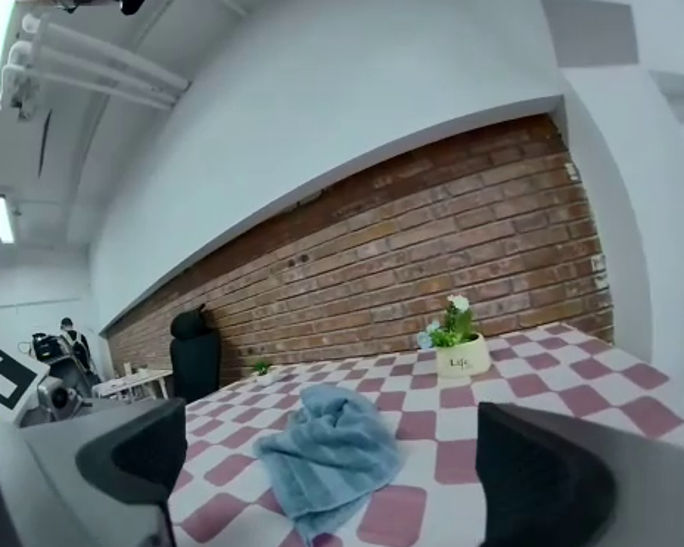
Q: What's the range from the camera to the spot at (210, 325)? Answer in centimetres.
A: 121.0 centimetres.
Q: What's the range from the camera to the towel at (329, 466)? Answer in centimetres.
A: 22.8 centimetres.
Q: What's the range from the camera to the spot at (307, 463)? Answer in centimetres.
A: 23.9 centimetres.
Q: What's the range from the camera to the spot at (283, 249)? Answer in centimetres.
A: 98.0 centimetres.
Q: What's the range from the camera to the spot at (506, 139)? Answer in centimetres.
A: 63.1 centimetres.
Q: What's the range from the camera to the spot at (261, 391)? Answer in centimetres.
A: 64.9 centimetres.
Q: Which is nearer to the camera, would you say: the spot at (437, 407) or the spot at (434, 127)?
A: The spot at (437, 407).
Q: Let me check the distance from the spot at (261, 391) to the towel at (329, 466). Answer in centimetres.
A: 51.1 centimetres.
